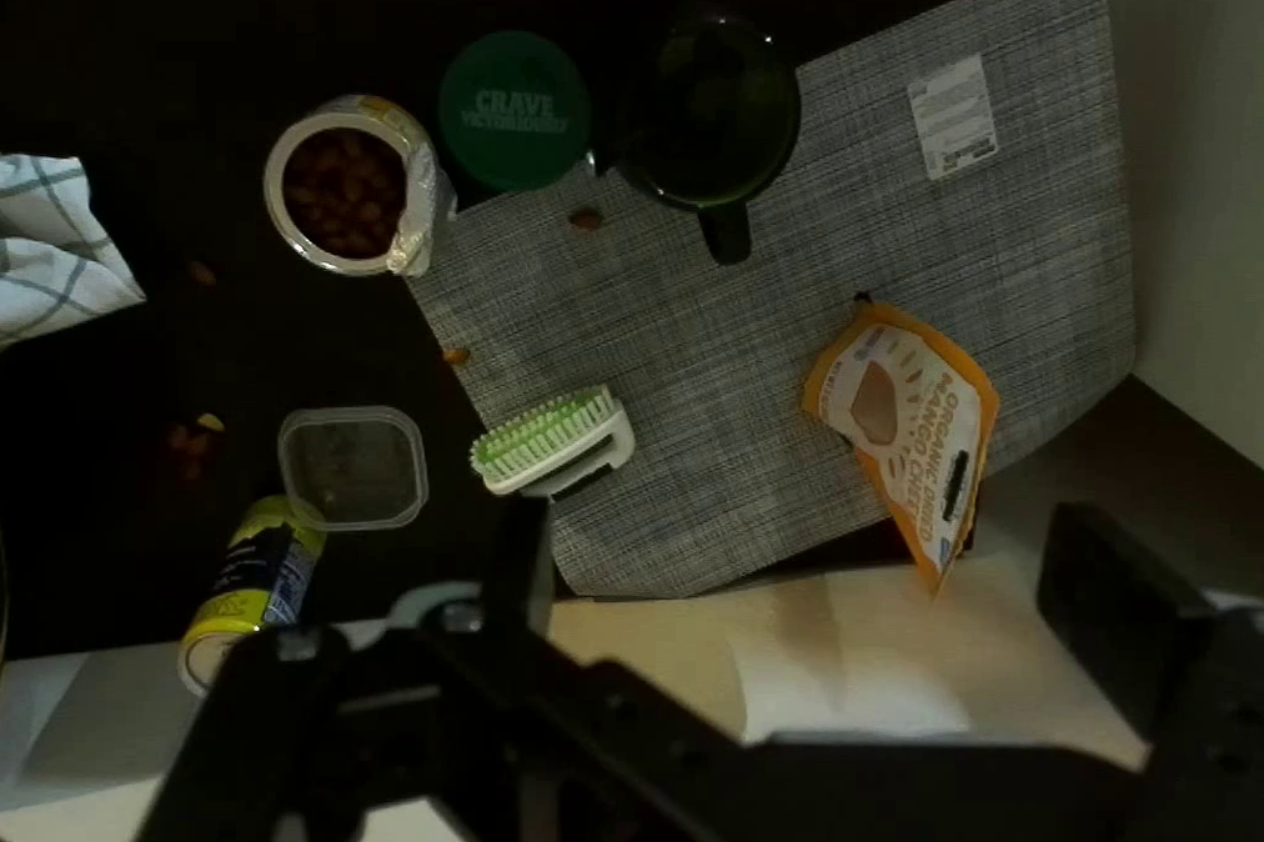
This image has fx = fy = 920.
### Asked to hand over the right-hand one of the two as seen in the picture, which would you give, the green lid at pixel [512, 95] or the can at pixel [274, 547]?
the green lid

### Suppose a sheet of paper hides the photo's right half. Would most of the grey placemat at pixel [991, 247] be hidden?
yes

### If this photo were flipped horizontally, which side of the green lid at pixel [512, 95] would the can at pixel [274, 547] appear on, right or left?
right

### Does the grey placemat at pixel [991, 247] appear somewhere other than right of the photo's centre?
no

